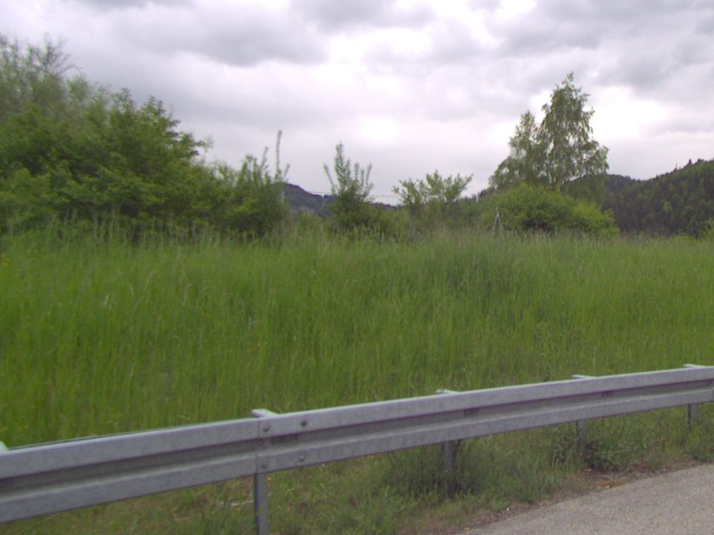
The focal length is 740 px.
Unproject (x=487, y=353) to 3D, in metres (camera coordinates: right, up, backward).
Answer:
(1.49, -0.94, -8.35)

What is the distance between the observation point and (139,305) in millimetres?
7181

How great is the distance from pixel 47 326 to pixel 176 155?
8366 mm

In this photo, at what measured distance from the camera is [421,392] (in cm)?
759

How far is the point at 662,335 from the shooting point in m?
9.38

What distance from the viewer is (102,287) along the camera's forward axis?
775 cm

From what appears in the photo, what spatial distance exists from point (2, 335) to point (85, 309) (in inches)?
25.9

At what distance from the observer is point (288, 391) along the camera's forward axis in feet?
23.2

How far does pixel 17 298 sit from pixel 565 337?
18.9 ft

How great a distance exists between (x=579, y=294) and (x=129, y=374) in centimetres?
555

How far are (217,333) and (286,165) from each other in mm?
8325

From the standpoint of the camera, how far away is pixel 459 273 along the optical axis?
10.1 meters

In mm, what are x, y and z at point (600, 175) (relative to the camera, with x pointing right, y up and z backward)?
(14536, 5357, -42681)

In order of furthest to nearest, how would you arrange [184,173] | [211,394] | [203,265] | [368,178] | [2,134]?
[368,178], [184,173], [2,134], [203,265], [211,394]

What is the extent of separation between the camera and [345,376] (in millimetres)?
7442

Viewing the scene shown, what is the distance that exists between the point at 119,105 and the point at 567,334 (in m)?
8.91

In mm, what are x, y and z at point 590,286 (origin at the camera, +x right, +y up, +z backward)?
(3507, -275, -10766)

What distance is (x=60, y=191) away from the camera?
1322 centimetres

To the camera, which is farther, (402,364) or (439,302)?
(439,302)

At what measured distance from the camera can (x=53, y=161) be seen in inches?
528

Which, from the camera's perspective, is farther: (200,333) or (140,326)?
(200,333)

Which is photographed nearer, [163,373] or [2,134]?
[163,373]

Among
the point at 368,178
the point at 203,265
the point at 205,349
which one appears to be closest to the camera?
the point at 205,349
